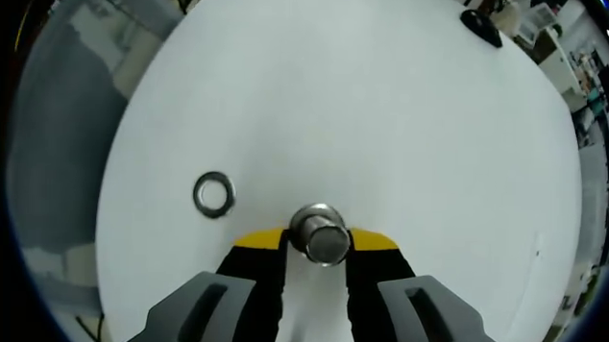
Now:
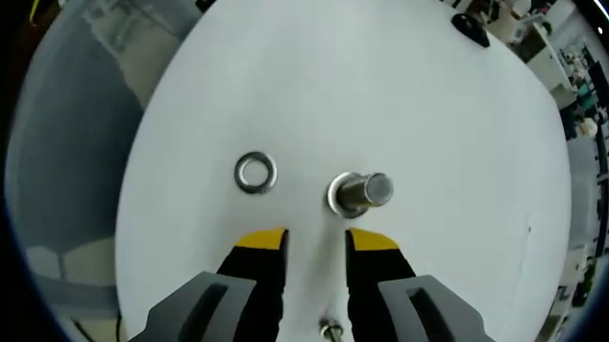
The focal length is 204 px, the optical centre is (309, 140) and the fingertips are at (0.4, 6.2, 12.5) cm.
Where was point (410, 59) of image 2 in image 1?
[412, 59]
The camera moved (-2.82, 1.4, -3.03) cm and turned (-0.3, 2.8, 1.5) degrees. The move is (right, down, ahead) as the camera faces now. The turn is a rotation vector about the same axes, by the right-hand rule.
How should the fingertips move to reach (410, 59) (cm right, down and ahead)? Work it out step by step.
In image 1: (412, 59)
Lens distortion: too large to triangulate
Depth by eye ≈ 22.3 cm
Right of the camera ≈ 12.9 cm
Down from the camera ≈ -10.4 cm
Offset = (right, down, depth) - fingertips = (12.9, -10.4, 22.3) - (0.4, 6.2, 12.5) = (12.5, -16.6, 9.8) cm
Between the fingers? no
